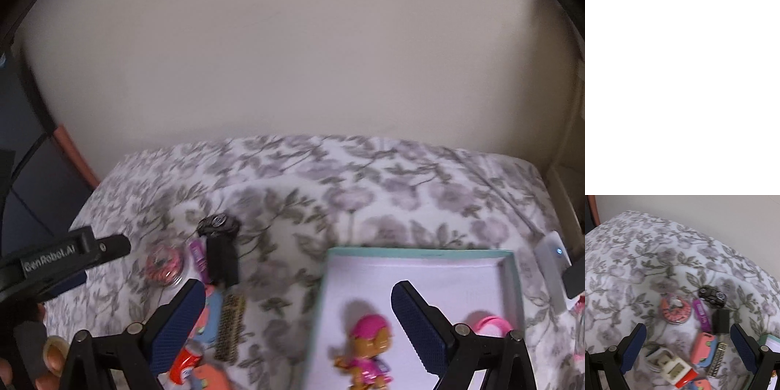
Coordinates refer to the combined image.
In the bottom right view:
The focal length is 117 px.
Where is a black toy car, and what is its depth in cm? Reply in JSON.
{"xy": [712, 294], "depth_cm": 27.0}
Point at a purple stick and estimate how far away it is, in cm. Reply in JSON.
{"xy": [702, 313], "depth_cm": 25.9}
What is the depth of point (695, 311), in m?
0.27
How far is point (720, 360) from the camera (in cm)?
20.8
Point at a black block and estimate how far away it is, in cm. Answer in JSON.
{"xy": [721, 321], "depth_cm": 22.5}
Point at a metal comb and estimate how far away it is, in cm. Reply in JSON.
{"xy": [717, 359], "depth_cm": 20.9}
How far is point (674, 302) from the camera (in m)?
0.25
